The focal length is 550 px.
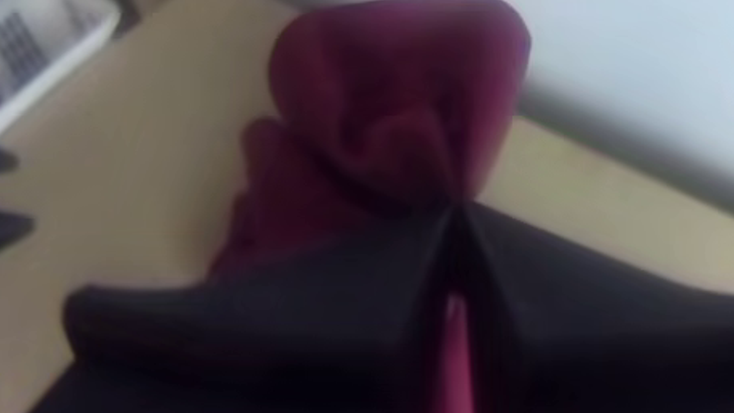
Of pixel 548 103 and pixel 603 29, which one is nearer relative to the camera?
pixel 603 29

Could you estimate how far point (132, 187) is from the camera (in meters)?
0.560

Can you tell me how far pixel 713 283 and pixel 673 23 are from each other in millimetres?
252

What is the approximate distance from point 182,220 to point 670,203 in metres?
0.473

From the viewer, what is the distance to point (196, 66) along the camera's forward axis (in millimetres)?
651

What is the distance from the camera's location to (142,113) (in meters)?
0.618

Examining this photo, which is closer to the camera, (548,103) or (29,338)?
(29,338)

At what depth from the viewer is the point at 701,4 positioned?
40.9 cm

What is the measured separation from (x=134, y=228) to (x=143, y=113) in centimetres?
16.0

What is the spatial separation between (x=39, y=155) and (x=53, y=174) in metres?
0.045

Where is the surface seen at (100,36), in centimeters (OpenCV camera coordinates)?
(-38.4, -21.3, 68.8)

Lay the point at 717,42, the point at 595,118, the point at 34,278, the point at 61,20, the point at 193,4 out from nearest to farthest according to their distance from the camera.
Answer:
the point at 717,42
the point at 34,278
the point at 595,118
the point at 193,4
the point at 61,20

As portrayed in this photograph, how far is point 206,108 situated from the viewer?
2.003 ft

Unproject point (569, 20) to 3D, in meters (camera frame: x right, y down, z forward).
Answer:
(0.212, -0.193, 0.529)

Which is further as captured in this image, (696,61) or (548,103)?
(548,103)

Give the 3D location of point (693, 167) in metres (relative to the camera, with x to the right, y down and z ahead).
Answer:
(0.377, -0.030, 0.566)

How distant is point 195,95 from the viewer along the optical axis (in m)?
0.624

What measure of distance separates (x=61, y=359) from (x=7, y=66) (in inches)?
29.32

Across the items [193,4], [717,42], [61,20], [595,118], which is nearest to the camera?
[717,42]

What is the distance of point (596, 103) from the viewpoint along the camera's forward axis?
0.594 meters

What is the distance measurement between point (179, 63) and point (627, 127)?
55.7 centimetres

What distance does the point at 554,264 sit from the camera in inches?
2.49

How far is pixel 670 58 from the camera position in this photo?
47.7 centimetres
